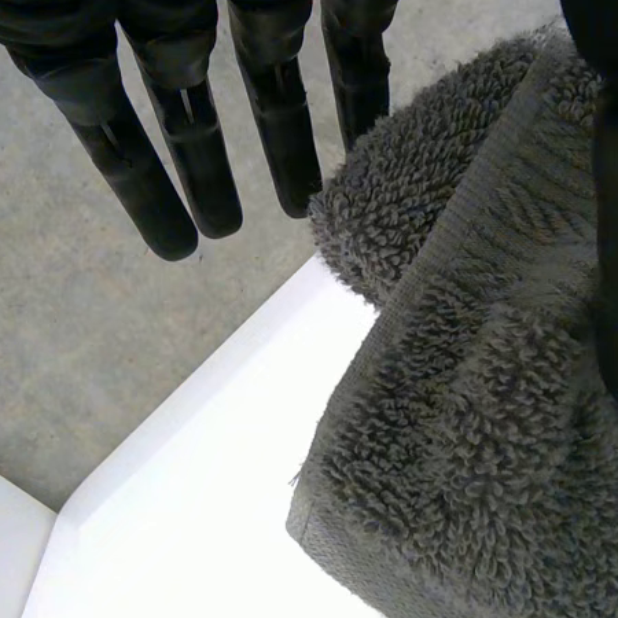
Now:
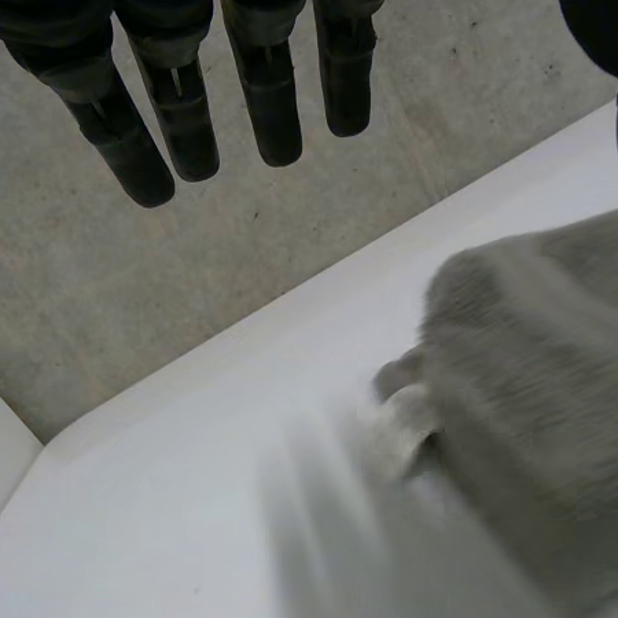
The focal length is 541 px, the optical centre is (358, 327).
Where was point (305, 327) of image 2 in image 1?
[267, 349]
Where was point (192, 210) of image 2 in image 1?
[141, 267]
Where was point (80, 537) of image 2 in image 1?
[110, 579]
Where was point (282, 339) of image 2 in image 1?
[249, 365]
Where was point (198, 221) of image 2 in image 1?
[149, 276]
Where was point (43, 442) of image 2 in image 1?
[56, 510]
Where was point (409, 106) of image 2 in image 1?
[316, 127]
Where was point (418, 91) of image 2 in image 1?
[320, 112]
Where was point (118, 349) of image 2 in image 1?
[105, 409]
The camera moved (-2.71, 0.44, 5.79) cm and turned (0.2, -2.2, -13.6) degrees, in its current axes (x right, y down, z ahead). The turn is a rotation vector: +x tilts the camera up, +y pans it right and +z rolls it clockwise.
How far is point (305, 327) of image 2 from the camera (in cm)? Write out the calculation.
Match in image 1: (267, 349)
Lens distortion: small
Corrected for the turn = (267, 349) rotated by (-0.2, 2.2, 13.6) degrees = (285, 331)
Disparity in x = 285 - 305 = -20 px
Pixels from centre = 285 - 358 = -73 px
Depth = (focal length × move right - pixels from centre × move ahead) / disparity = (541 × (-2.71) - (-73) × 5.79) / (-20) = (-1466.11 - (-422.67)) / (-20) = -1043.44 / (-20) = 52.2 cm
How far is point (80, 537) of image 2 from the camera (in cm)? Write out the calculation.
Match in image 1: (110, 579)
Lens distortion: small
Corrected for the turn = (110, 579) rotated by (-0.2, 2.2, 13.6) degrees = (83, 515)
Disparity in y = 515 - 537 = -22 px
Pixels from centre = 515 - 327 = 188 px
Depth = (focal length × move down - pixels from centre × move ahead) / disparity = (541 × 0.44 - 188 × 5.79) / (-22) = (238.04 - 1088.52) / (-22) = -850.48 / (-22) = 38.7 cm
